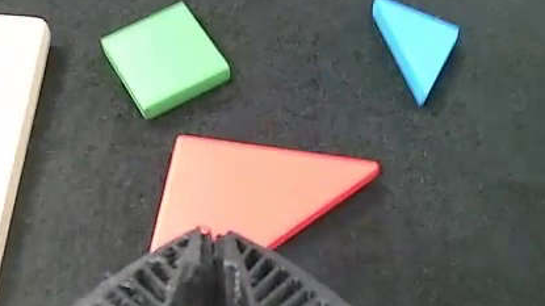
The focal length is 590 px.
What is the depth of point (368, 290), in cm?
18.3
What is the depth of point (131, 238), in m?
0.19
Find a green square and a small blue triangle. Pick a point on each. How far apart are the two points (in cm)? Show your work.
Green square: at (164, 58), depth ≈ 21.0 cm
Small blue triangle: at (420, 40), depth ≈ 21.3 cm
Difference across the image ≈ 9.1 cm
Depth difference = 21.3 − 21.0 = 0.3 cm
Total distance = √(difference across the image² + depth difference²) = √(9.1² + 0.3²) = 9.1 cm
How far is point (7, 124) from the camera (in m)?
0.20
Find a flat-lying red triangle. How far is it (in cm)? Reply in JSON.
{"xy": [258, 191], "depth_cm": 19.4}
